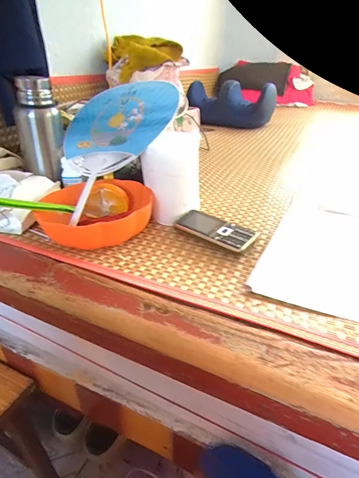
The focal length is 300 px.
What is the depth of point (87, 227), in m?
0.464
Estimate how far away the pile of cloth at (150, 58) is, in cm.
92.0
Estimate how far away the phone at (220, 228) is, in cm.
45.9
